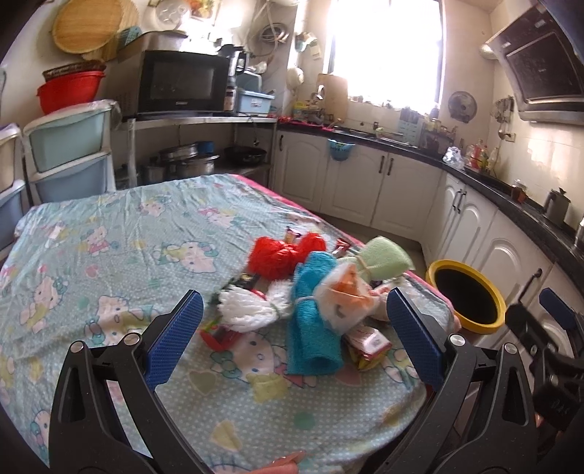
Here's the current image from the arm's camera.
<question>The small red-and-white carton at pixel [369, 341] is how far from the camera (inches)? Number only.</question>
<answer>8.4</answer>
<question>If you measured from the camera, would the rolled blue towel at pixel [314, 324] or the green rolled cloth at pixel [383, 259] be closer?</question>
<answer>rolled blue towel</answer>
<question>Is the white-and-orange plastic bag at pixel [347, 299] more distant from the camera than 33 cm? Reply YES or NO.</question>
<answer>NO</answer>
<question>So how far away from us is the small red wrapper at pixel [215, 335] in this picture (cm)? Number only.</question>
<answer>20.6</answer>
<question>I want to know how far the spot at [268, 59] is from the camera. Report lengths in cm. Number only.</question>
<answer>151.2</answer>
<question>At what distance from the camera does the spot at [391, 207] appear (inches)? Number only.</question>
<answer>60.3</answer>
